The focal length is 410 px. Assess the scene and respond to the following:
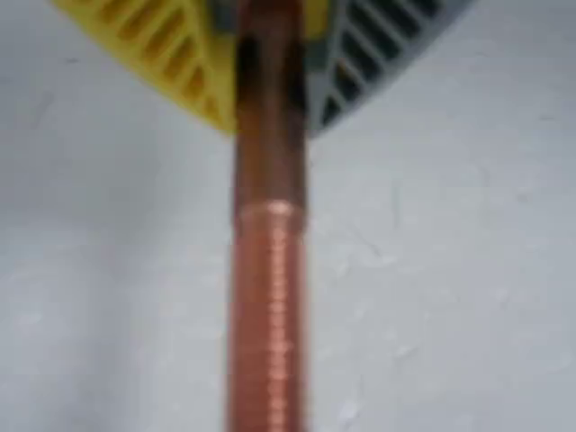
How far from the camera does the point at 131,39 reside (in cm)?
7.6

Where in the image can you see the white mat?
[468, 270]

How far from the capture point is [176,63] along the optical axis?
8.6 centimetres

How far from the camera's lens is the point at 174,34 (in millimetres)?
80
